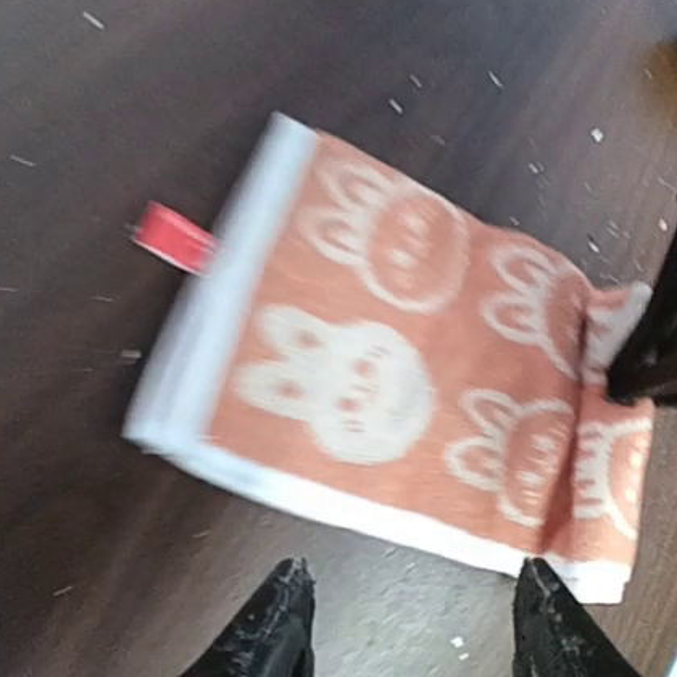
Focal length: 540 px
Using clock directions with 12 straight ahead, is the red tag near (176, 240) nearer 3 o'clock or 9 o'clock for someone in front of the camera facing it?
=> 3 o'clock
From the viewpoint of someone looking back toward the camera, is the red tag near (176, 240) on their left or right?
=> right
